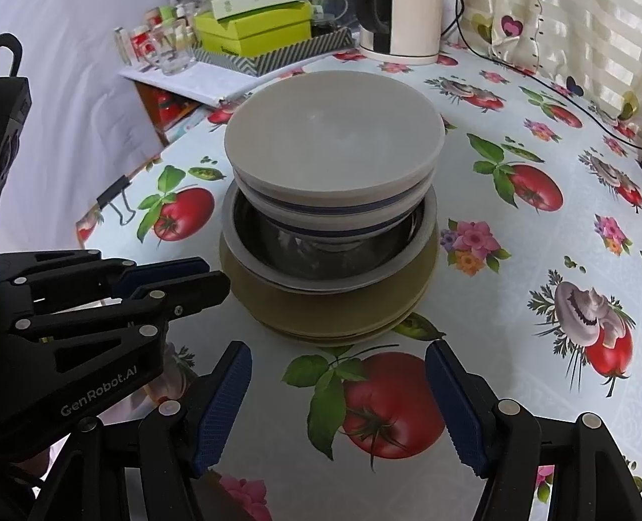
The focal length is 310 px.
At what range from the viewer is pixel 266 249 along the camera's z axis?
196 millimetres

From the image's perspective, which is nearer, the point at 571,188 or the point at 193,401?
the point at 193,401

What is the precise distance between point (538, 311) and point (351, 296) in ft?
0.474

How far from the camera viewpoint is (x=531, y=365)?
0.539ft

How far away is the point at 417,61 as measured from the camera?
1.359ft

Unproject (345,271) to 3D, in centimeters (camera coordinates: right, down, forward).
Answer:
(1.6, 0.7, 19.7)

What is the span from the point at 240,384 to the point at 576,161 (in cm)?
42.3

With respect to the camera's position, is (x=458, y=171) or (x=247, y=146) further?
(x=458, y=171)

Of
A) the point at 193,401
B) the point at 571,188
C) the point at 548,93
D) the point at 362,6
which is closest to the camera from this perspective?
the point at 193,401

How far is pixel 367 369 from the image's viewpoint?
0.591 feet

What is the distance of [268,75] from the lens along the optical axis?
43.7cm

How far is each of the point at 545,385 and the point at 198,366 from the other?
0.784 ft

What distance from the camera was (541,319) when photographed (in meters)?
0.180

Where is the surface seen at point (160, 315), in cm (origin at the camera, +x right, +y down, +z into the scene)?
(-6.6, 2.2, 11.3)

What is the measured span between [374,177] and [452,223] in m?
0.141

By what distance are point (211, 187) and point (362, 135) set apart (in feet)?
0.606

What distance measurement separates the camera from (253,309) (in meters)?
0.179

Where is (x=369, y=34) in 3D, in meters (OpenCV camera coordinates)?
(0.076, -0.376, 0.405)

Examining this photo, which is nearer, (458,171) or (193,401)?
(193,401)

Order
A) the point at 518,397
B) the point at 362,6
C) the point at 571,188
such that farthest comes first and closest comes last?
the point at 362,6 > the point at 571,188 > the point at 518,397

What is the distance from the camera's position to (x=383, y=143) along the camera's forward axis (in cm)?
14.9

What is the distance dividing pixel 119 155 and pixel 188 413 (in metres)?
1.157

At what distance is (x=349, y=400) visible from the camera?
0.171 m
